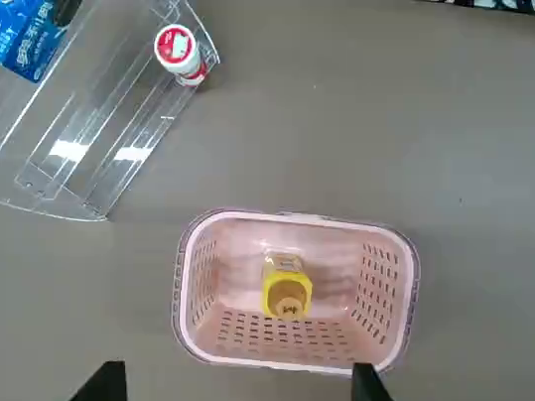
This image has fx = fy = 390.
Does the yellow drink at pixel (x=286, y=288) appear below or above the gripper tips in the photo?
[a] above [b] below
a

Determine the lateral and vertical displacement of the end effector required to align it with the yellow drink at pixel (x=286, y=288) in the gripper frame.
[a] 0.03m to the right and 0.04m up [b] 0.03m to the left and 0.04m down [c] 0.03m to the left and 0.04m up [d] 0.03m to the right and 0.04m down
d

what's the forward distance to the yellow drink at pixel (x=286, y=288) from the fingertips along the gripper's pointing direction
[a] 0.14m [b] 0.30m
b

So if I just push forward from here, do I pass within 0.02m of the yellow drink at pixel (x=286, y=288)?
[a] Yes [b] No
b

